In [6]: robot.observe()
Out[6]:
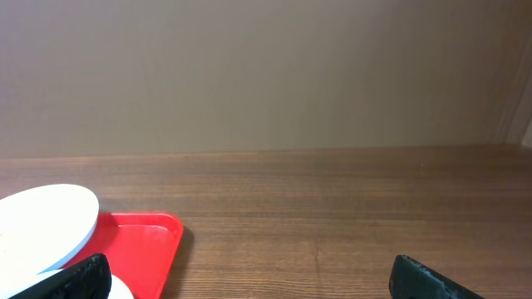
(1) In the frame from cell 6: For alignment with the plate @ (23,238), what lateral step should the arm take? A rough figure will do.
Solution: left by 12 inches
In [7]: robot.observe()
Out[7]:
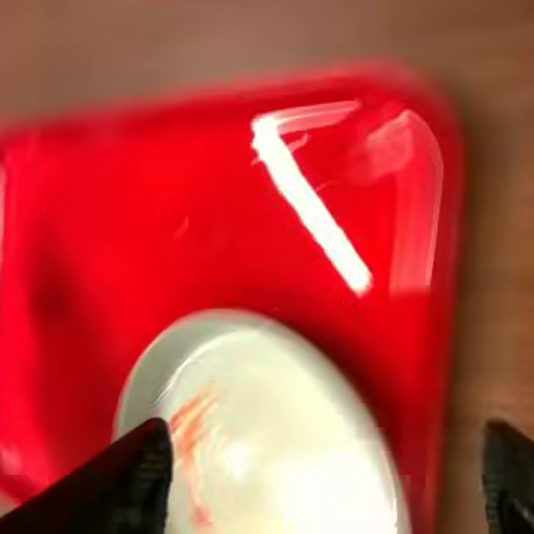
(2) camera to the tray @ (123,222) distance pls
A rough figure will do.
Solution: 12 inches
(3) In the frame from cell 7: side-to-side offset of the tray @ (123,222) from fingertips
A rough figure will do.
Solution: left by 5 inches
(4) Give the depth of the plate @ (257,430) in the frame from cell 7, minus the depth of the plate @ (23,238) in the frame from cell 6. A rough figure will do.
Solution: -5 inches
